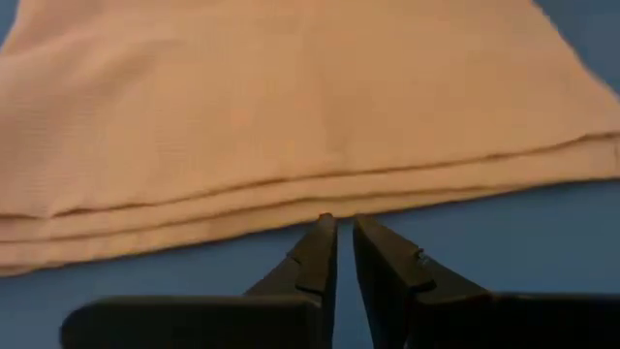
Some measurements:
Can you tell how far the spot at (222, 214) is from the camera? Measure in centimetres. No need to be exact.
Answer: 16 cm.
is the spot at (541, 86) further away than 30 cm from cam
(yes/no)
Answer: No.
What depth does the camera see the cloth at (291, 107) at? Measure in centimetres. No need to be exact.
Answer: 18 cm.
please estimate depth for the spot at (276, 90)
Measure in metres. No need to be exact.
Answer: 0.18 m.
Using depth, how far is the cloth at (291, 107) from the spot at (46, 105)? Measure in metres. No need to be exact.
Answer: 0.14 m.
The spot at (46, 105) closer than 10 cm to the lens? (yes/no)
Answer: No.
